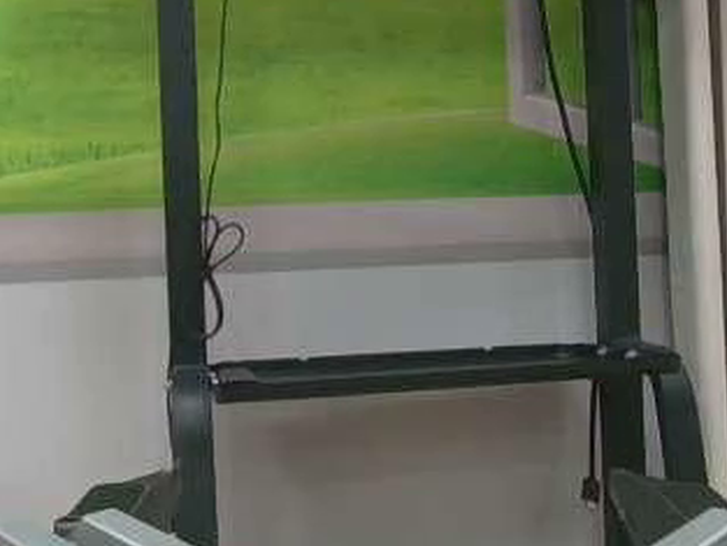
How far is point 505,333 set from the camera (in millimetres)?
1211

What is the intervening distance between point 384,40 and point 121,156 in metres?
0.368

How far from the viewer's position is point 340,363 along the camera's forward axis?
1.063m

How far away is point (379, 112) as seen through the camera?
118.2 cm

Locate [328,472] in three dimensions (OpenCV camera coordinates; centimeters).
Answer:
(-4.6, 25.8, 117.1)

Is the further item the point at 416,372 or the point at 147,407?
the point at 147,407

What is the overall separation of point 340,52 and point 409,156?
162 mm

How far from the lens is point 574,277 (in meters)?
1.225

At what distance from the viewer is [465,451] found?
1.200m

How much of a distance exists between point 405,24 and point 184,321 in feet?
1.619

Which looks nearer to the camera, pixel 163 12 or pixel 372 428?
pixel 163 12

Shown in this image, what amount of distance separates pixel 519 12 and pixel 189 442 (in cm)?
71.7

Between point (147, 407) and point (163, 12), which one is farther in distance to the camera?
point (147, 407)

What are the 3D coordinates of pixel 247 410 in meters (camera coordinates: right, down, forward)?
(-0.148, 0.173, 1.149)

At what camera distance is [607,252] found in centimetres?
111.7

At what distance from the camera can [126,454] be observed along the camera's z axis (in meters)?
1.127

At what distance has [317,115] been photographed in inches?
46.01

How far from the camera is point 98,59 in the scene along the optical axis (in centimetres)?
112.6

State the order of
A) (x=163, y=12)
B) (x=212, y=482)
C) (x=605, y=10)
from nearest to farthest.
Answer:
(x=212, y=482)
(x=163, y=12)
(x=605, y=10)

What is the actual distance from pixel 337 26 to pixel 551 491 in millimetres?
676

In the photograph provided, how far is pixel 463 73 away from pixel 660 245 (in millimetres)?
354

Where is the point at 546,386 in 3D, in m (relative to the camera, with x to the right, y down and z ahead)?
(0.244, 0.152, 1.218)

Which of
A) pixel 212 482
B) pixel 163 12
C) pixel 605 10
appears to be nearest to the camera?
pixel 212 482
